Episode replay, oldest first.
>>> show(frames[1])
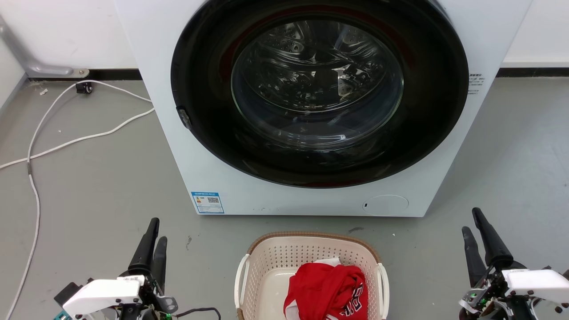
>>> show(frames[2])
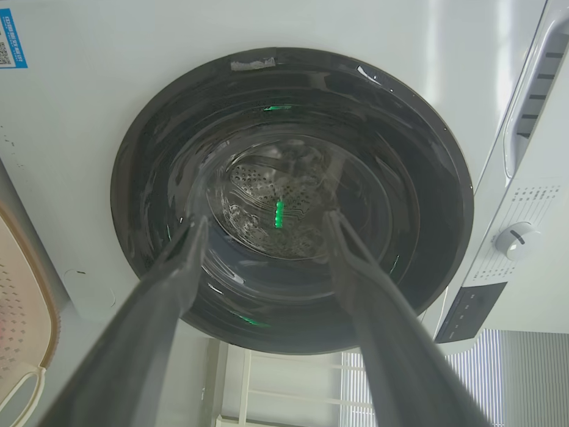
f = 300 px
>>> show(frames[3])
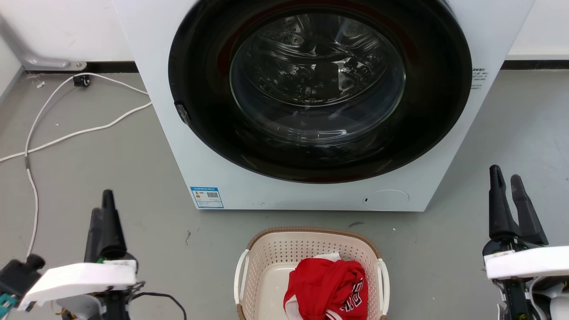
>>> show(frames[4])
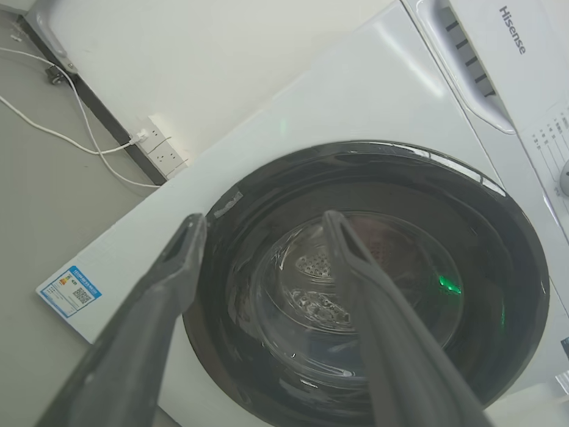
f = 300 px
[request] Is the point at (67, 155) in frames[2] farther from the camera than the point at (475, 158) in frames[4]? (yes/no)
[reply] Yes.
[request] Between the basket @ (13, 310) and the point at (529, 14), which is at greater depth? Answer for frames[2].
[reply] basket @ (13, 310)
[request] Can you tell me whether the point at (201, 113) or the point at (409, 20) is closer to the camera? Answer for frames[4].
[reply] point at (409, 20)
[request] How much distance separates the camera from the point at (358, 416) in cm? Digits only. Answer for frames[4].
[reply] 50.1
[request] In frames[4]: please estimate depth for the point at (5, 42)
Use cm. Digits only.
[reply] 83.0
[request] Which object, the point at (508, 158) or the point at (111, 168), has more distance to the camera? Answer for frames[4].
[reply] point at (111, 168)
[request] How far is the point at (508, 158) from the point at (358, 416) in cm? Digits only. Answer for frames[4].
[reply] 45.0
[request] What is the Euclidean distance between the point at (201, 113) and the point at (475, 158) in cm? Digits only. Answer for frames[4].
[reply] 83.2
